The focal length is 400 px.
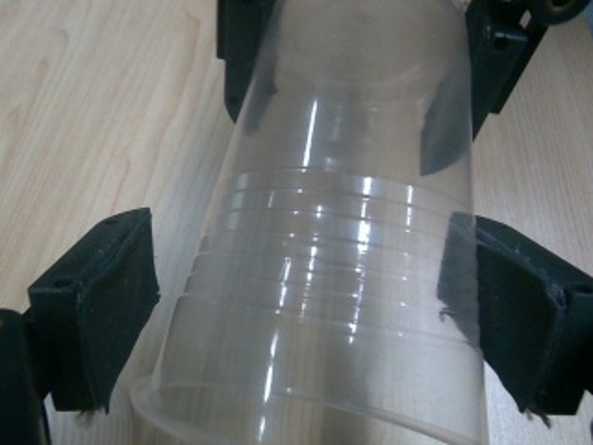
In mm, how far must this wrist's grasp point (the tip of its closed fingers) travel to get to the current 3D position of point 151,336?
95

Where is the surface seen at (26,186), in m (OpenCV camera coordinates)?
(-0.154, -0.021, 0.216)

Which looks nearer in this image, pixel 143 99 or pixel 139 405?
pixel 139 405

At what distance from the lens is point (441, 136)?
9.1 centimetres

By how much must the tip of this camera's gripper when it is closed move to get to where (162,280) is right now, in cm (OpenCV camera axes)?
(-6.3, 2.0, 7.0)

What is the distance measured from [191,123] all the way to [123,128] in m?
0.043

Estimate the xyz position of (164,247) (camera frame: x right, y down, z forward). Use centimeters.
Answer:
(-6.5, 1.2, 19.2)

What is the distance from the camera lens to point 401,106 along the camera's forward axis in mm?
88

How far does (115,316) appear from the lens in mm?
75

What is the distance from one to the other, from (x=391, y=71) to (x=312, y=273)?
1.98 inches

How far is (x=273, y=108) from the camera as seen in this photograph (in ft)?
0.299

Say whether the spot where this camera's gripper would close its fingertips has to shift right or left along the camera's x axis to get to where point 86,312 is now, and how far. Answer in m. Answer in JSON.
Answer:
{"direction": "left", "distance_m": 0.034}

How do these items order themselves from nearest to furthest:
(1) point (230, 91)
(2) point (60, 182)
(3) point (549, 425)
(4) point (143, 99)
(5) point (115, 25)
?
(1) point (230, 91) → (3) point (549, 425) → (2) point (60, 182) → (4) point (143, 99) → (5) point (115, 25)

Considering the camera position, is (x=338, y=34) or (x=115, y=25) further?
(x=115, y=25)

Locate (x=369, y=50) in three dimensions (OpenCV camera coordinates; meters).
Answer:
(0.016, -0.037, 0.089)

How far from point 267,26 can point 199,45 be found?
19.2 centimetres

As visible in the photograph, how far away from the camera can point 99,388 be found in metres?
0.069

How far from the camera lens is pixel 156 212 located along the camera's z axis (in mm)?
203

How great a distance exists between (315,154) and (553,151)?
17.8cm

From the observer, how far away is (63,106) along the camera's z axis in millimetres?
247

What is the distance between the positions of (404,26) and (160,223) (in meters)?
0.149

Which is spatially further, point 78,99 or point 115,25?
point 115,25

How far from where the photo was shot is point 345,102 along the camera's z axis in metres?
0.084

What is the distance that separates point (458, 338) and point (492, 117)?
7.23 inches

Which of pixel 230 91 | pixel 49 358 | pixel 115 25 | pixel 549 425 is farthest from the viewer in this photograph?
pixel 115 25

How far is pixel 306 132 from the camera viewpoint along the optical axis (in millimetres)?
83

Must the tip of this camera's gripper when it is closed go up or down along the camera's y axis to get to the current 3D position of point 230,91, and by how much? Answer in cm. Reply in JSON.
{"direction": "up", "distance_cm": 4.4}
